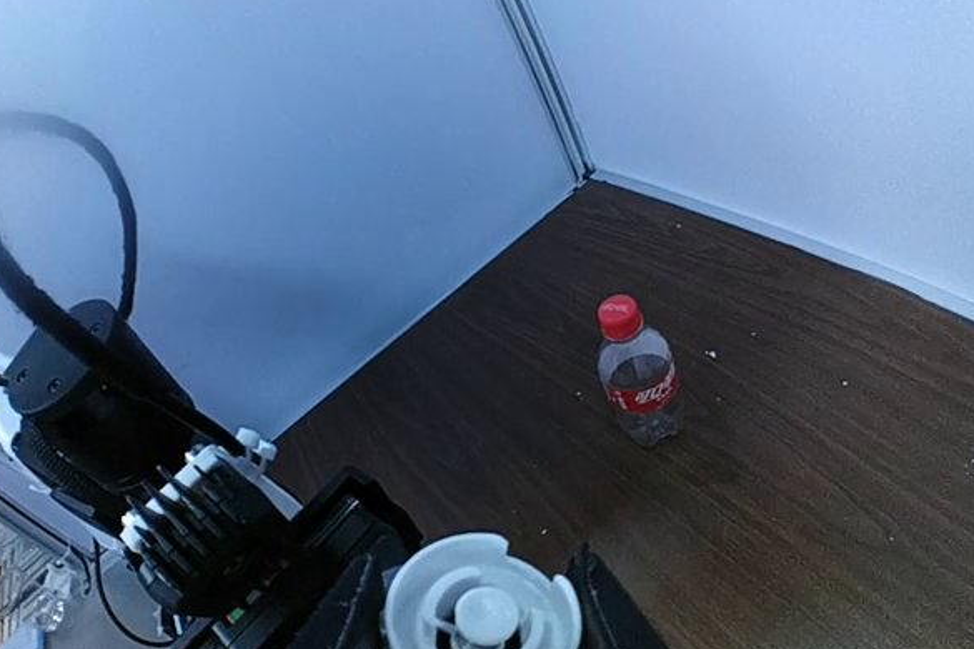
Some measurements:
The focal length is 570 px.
Input: Turning the photo upside down by spinning it 180 degrees, on which side would the bottle near (636,368) appear, left or right?
Output: left
Input: Should someone push the bottle near (636,368) rightward, as the camera sees it, to bring it within the gripper's reach?
Output: no
